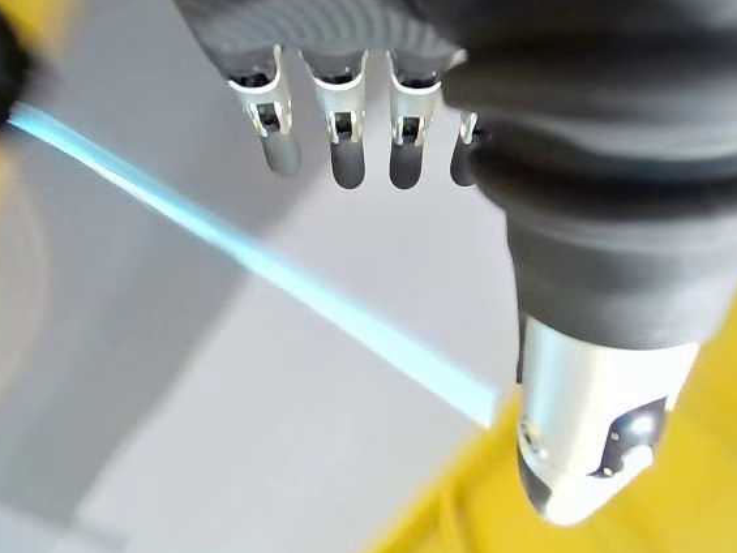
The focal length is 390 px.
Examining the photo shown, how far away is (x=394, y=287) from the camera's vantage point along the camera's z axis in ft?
2.523

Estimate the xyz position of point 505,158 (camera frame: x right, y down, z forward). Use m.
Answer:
(0.025, -0.021, 0.070)

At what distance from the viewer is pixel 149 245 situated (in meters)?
0.674

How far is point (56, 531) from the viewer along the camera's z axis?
2.937 feet

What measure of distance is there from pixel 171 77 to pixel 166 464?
2.412 ft

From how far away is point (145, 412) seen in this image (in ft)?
2.610

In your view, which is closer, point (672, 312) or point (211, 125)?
point (672, 312)

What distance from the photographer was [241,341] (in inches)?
29.89

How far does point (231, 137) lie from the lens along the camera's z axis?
62.8 centimetres

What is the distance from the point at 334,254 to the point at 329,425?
15.39 inches

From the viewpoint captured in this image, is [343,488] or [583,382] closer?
[583,382]

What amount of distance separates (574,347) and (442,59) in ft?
0.283

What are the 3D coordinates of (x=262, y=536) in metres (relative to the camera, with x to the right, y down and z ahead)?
(-0.252, 0.627, 0.977)

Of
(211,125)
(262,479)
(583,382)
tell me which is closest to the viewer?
(583,382)

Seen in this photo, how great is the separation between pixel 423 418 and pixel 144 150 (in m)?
0.743

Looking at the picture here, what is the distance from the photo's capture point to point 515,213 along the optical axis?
7.0 cm

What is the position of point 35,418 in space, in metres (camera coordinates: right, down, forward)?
(-0.607, 0.260, 0.773)

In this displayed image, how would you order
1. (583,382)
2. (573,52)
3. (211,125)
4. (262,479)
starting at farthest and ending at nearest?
1. (262,479)
2. (211,125)
3. (583,382)
4. (573,52)

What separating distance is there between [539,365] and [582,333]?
1.5cm

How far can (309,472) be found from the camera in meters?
0.915

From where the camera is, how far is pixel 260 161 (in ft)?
2.115

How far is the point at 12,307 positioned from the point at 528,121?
0.869 meters
